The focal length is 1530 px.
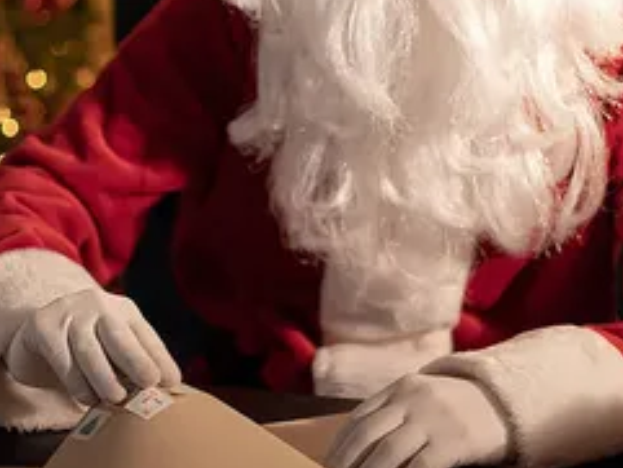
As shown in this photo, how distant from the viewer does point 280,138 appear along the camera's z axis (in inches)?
64.8

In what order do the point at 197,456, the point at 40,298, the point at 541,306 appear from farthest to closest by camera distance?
the point at 541,306 > the point at 40,298 > the point at 197,456

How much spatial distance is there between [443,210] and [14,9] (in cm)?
169

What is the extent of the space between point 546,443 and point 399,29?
51 cm

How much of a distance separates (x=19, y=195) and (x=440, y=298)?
46cm

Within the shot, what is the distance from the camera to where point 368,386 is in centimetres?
160

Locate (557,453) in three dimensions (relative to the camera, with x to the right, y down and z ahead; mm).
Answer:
(195, 174, 1236)

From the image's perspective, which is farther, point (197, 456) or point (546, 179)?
point (546, 179)

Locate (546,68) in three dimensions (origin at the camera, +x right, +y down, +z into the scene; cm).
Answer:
(24, -17, 156)

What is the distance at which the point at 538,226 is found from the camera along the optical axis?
160 centimetres

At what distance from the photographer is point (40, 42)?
3.01 metres

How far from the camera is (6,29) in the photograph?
299cm

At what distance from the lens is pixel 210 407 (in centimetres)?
117

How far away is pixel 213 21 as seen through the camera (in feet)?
5.63

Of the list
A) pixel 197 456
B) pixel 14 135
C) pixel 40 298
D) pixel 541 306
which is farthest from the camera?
pixel 14 135

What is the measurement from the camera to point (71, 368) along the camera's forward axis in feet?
4.24

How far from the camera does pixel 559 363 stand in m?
1.29

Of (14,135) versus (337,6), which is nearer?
(337,6)

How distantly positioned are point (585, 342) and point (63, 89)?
6.46 feet

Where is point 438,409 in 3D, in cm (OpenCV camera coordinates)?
(10, 14, 120)

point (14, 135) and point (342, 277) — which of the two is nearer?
point (342, 277)

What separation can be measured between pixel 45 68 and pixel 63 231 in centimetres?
151

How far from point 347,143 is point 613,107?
0.28 meters
